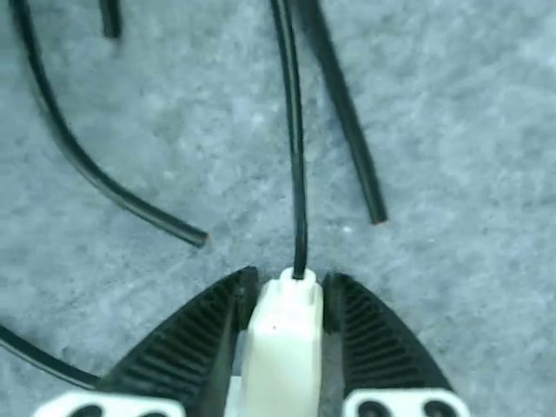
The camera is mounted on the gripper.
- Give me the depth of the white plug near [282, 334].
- The camera's distance to the white plug near [282, 334] comes out to 10.1 cm.
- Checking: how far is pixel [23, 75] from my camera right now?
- The estimated depth of pixel [23, 75] from the camera is 11.8 cm.
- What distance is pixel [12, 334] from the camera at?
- The photo places pixel [12, 334] at a depth of 14.4 cm.
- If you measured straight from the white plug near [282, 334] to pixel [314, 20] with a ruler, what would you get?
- The real-world distance between the white plug near [282, 334] and pixel [314, 20] is approximately 8.1 cm.
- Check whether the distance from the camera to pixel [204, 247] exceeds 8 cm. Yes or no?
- yes
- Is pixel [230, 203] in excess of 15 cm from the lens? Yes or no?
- no
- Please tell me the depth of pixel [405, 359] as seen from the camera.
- The distance from the camera to pixel [405, 359] is 8.8 cm.
